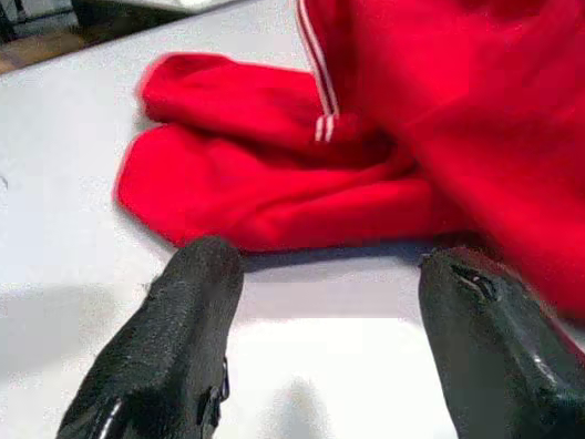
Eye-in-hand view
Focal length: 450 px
(1) quick q: the point at <521, 303> farther from cam than the point at <467, 62>? Return a boolean.
Solution: false
(2) Compute the depth of the garment located at <303, 175> in camera coordinates. Round it. Use a full sentence.
Solution: The garment located at <303, 175> sits 9 inches from the camera.
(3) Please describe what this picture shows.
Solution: The picture shows two black gripper fingers in front of a red piece of cloth with white stripes, which lies folded on a white surface.
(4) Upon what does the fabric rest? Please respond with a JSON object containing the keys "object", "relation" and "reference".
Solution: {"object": "fabric", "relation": "on", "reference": "white surface"}
(5) Is the point at <580, 115> nearer than 5 inches to the camera or not? Return a boolean.
Solution: false
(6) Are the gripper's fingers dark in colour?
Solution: Yes, they are.
